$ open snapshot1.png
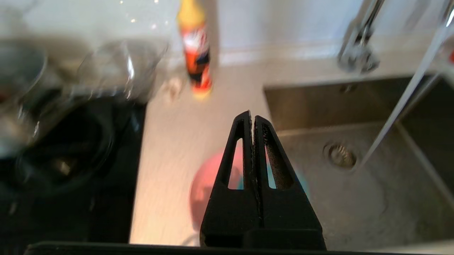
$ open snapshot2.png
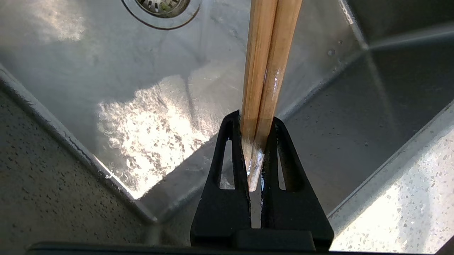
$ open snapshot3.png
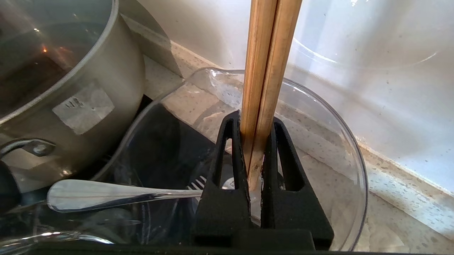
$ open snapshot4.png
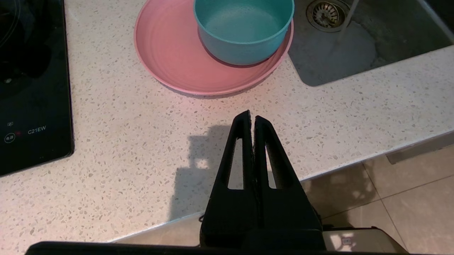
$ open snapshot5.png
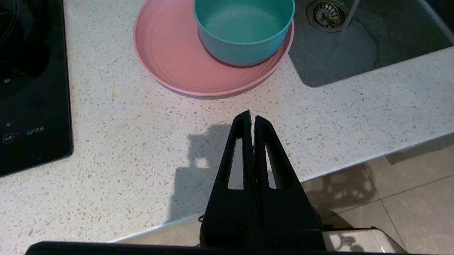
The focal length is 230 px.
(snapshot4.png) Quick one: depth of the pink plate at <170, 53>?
Approx. 11.6 inches.
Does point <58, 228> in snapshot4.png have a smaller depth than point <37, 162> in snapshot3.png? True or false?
False.
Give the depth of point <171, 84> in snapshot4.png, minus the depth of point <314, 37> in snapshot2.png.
-5.3 inches.
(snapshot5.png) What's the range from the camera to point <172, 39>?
Approx. 11.8 inches.
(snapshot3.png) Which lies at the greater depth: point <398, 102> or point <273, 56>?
Point <398, 102>.
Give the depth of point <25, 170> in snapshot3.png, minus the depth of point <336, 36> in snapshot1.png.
-17.1 inches.
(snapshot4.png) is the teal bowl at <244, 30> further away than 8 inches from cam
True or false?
True.
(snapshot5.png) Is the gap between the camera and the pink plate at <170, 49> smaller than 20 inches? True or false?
True.
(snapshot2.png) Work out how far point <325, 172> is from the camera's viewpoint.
Approx. 9.5 inches.
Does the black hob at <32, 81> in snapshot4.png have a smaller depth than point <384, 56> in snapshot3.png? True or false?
False.
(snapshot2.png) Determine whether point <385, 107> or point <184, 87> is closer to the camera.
Point <385, 107>.
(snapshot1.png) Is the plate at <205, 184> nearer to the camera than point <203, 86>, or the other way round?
The plate at <205, 184>.
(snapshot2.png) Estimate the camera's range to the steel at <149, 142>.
Approx. 13.5 inches.
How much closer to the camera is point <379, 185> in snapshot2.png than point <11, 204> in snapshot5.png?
2.4 inches.
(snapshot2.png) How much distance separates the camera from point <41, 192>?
Approx. 8.3 inches.
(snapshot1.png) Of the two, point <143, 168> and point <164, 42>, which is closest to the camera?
Point <143, 168>.
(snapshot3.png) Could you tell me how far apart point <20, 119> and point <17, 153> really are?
Approx. 1.4 inches.
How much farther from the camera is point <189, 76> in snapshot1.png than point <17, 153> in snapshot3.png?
13.3 inches.
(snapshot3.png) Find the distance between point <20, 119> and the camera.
Approx. 6.2 inches.
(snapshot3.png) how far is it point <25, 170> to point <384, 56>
Approx. 11.4 inches.
